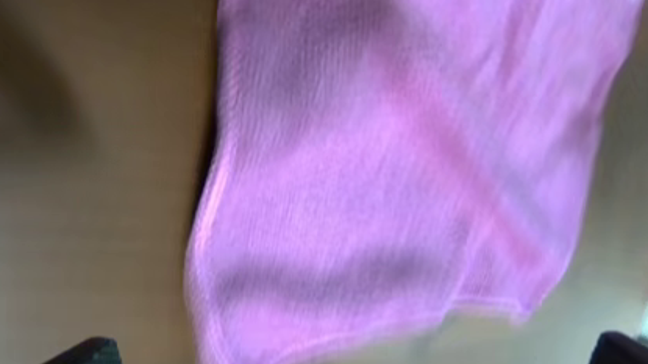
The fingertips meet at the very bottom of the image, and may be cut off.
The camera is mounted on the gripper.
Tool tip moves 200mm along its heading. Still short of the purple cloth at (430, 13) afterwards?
No.

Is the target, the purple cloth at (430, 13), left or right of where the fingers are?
Right, judging by the image.

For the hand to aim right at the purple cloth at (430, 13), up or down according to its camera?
Needs to go up.

